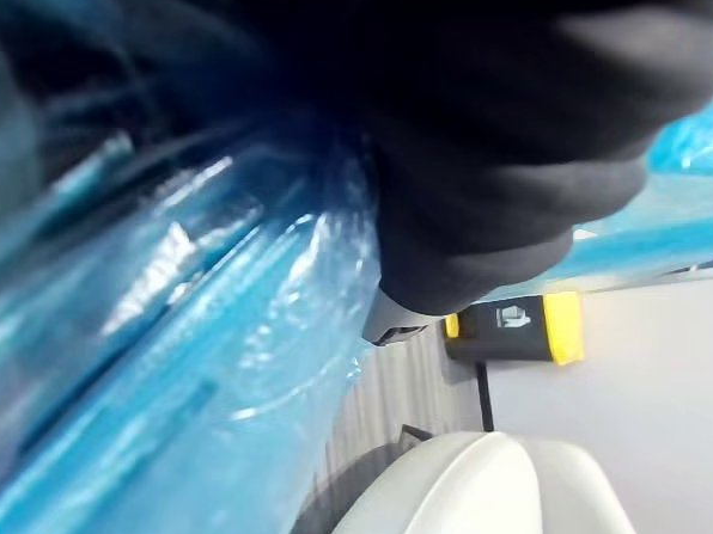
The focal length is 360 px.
i need the depth for the blue bag at (187,335)
Use inches. Return JSON.
=> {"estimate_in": 2.6}
Tell me which of the spot at (99,49) and the spot at (535,480) sits nearer to the lens. Return JSON.
=> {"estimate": "spot at (99,49)"}
How far is the spot at (99,49) from the blue bag at (187,335)? Use inches. Return JSON.
=> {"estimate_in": 2.0}
how far is the spot at (654,196) from the spot at (648,50) in real life
Use inches. Return JSON.
=> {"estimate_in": 2.5}
At what distance from the camera does the spot at (379,437) appear? Use inches. Return JSON.
=> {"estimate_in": 40.2}
How far would I have to move to get from the spot at (535,480) to the spot at (379,437) in a straight line? Use inches. Return JSON.
=> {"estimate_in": 16.2}
